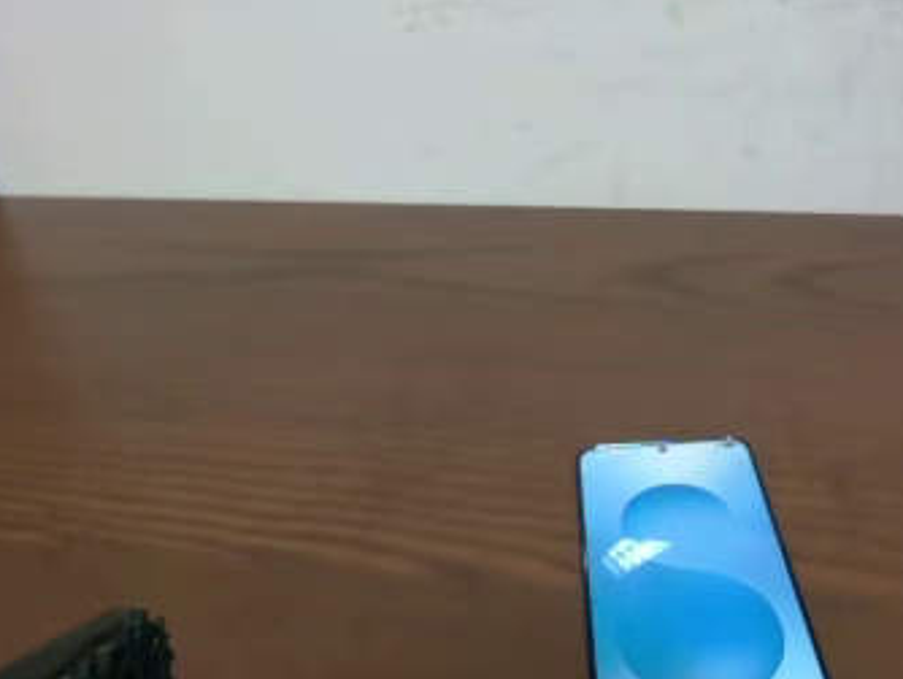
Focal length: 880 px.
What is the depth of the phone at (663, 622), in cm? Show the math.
True span ≈ 7.4 cm
Edge pixels: (586, 628), (805, 612)
Apparent span = √((805 − 586)² + (628 − 612)²) = 220 px
Depth = focal length × true span / apparent span = 880 × 7.4 / 220 = 29.6 cm
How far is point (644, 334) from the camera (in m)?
0.472
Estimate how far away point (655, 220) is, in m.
0.595
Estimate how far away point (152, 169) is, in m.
0.651
